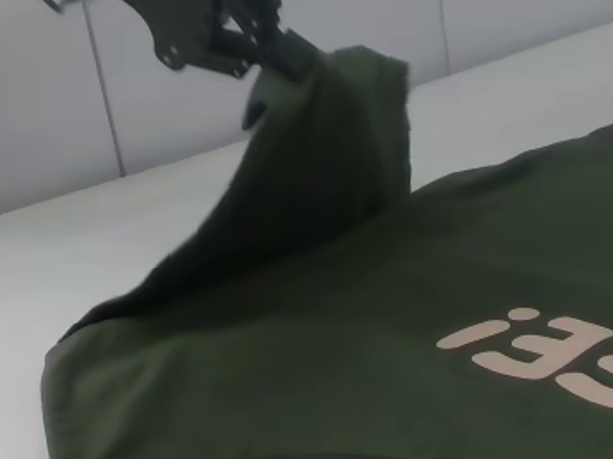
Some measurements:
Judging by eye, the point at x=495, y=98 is 941 mm from the camera.
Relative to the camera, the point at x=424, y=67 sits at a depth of 1097 mm.
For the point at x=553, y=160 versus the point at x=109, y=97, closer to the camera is the point at x=553, y=160.
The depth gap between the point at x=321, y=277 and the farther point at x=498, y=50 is 591 mm.
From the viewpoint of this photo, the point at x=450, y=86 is 1032 mm away.
